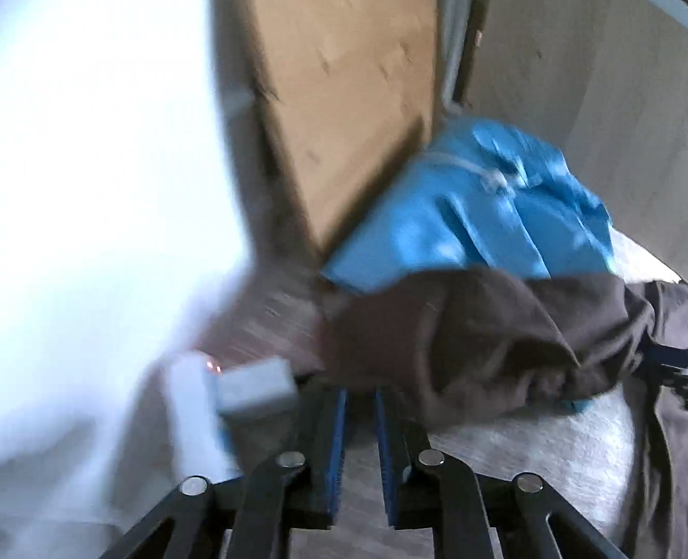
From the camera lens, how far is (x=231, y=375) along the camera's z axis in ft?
0.645

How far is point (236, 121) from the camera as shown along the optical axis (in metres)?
0.185

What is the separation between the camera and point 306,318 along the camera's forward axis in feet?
0.894

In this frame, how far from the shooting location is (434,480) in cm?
6.1

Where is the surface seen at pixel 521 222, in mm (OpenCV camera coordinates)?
(163, -56, 259)

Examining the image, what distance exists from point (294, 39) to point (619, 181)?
0.473m

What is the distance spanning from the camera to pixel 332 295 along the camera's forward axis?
0.285 metres

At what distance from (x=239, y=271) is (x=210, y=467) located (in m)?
0.156

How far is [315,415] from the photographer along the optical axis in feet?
0.294

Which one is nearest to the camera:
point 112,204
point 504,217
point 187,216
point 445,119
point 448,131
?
point 112,204

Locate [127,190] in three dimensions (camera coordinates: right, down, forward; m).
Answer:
(-0.114, -0.049, 0.134)

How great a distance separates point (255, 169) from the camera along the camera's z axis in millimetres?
226

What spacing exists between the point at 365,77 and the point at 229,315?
0.779 feet

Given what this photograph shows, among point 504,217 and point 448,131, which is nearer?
point 504,217

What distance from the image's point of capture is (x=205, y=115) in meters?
0.161

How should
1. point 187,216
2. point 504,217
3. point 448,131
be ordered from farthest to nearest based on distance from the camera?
point 448,131, point 504,217, point 187,216

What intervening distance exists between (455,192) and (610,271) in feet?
0.563

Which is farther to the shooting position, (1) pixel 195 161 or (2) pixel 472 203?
(2) pixel 472 203

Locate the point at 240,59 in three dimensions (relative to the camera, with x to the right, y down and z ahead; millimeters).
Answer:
(-67, -141, 158)

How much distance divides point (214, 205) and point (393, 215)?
0.141m

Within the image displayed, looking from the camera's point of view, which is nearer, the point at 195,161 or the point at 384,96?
the point at 195,161

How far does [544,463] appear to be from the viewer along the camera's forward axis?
0.637ft

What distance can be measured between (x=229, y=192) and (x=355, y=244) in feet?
0.351
